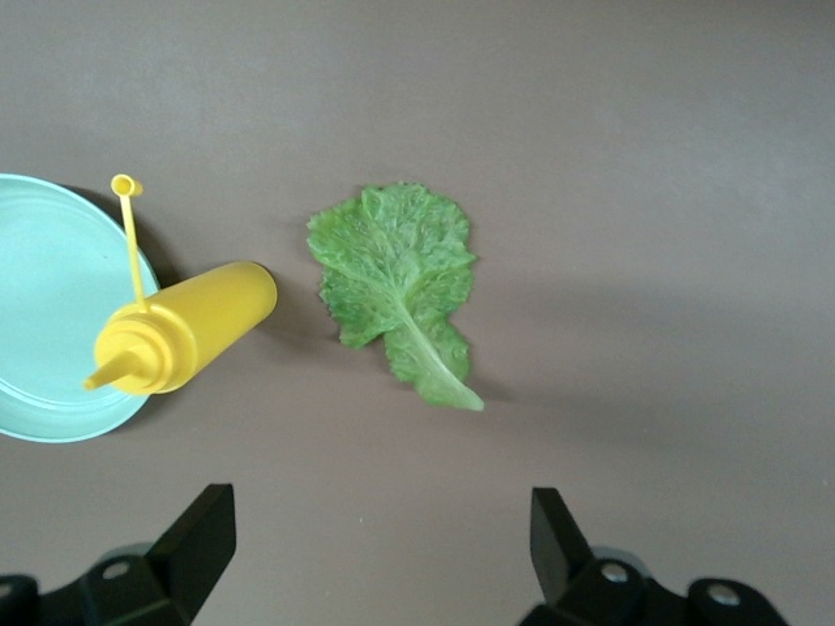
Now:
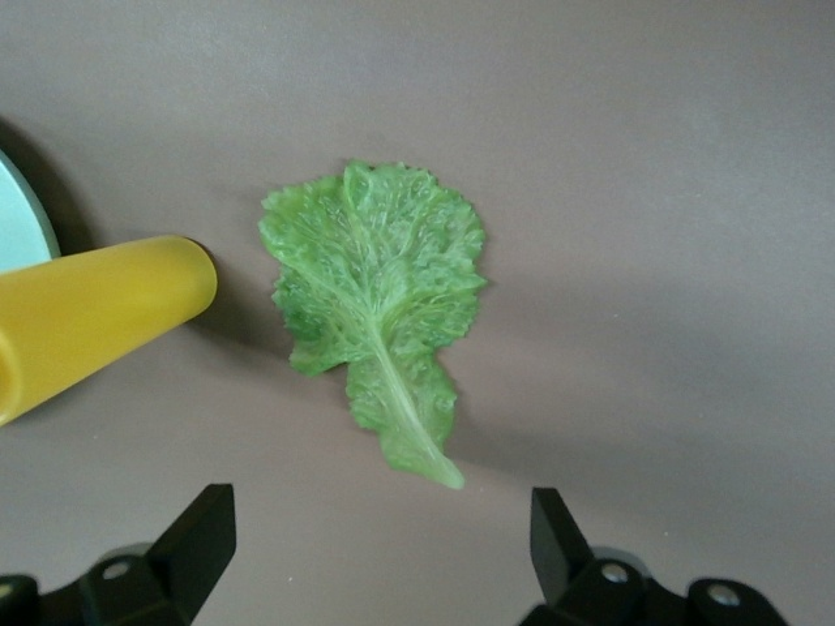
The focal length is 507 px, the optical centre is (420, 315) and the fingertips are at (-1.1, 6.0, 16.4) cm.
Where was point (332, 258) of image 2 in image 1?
[362, 257]
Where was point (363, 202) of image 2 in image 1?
[378, 214]
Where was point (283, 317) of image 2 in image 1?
[330, 309]
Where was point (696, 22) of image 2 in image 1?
[591, 53]
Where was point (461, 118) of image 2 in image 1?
[438, 143]
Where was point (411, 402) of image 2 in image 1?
[436, 352]
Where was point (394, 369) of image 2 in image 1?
[419, 331]
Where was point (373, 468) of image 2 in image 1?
[413, 416]
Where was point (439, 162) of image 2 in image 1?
[427, 177]
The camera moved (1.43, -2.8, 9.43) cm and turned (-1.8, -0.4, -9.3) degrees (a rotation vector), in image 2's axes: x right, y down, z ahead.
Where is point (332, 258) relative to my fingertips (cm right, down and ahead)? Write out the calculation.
Match in image 1: (362, 257)
Lens distortion: small
With the camera's turn undone = (362, 257) rotated by (1.8, 0.4, 9.3) degrees = (377, 233)
Disparity in x = 377 - 332 = 45 px
Pixels from centre = 377 - 420 = -43 px
Depth = (focal length * move right - pixels from centre * move ahead) / disparity = (507 * 1.43 - (-43) * 9.43) / 45 = (725.01 - (-405.49)) / 45 = 1130.5 / 45 = 25.1 cm
Right of the camera = (x - centre x) * depth / focal length = (332 - 420) * 25.1 / 507 = -4.4 cm
Down from the camera = (y - centre y) * depth / focal length = (258 - 315) * 25.1 / 507 = -2.8 cm
From the fingertips = (right, down, depth) - fingertips = (-4.4, -2.8, 25.1) - (-1.1, 6.0, 16.4) = (-3.3, -8.8, 8.7) cm
Between the fingers? no
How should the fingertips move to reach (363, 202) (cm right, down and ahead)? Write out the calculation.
Match in image 1: (378, 214)
Lens distortion: small
With the camera's turn undone = (378, 214) rotated by (1.8, 0.4, 9.3) degrees = (400, 192)
Disparity in x = 400 - 363 = 37 px
Pixels from centre = 400 - 420 = -20 px
Depth = (focal length * move right - pixels from centre * move ahead) / disparity = (507 * 1.43 - (-20) * 9.43) / 37 = (725.01 - (-188.6)) / 37 = 913.61 / 37 = 24.7 cm
Right of the camera = (x - centre x) * depth / focal length = (363 - 420) * 24.7 / 507 = -2.8 cm
Down from the camera = (y - centre y) * depth / focal length = (202 - 315) * 24.7 / 507 = -5.5 cm
From the fingertips = (right, down, depth) - fingertips = (-2.8, -5.5, 24.7) - (-1.1, 6.0, 16.4) = (-1.7, -11.5, 8.3) cm
Between the fingers? no
